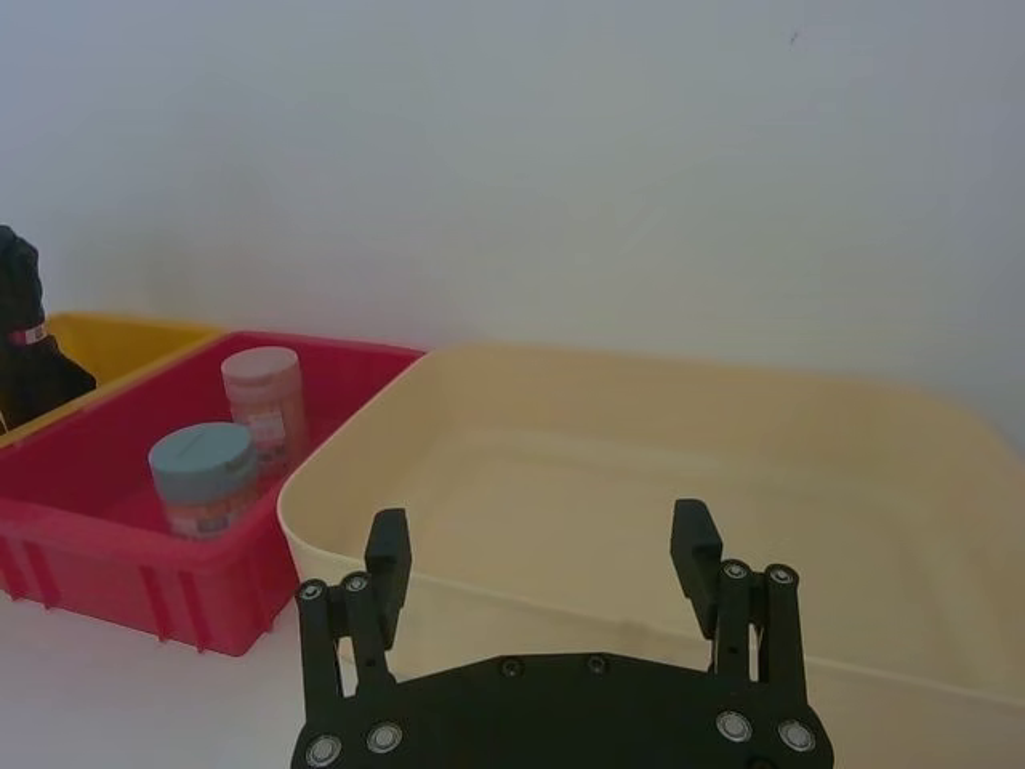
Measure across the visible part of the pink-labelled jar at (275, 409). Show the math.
Physical size ≈ 4.6 cm
Opposite edges: (232, 419), (303, 404)
Size in the image = √((303 − 232)² + (419 − 404)²) = 73 px
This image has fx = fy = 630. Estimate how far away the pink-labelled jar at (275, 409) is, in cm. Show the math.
Depth = focal length × physical size / size in the image = 630 × 4.6 / 73 = 39.7 cm
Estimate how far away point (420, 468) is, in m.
0.436
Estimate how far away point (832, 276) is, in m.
0.384
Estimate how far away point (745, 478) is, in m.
0.433
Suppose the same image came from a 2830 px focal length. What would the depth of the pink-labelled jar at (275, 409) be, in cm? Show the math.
Depth = focal length × physical size / size in the image = 2830 × 4.6 / 73 = 178.3 cm
